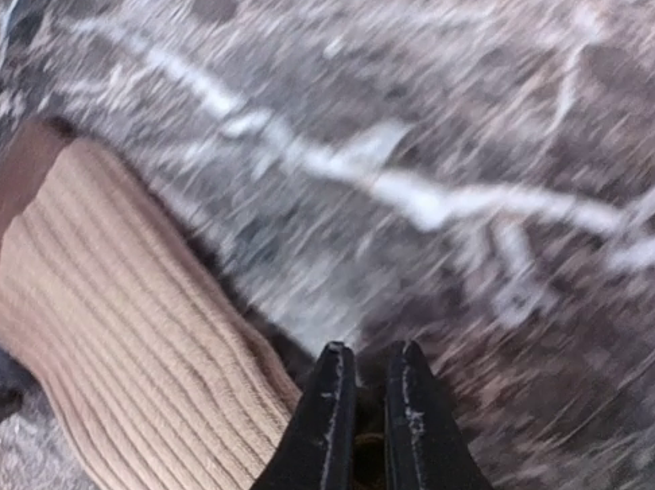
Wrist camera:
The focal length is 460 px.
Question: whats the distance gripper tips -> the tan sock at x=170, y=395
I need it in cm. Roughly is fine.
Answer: 6 cm, roughly.

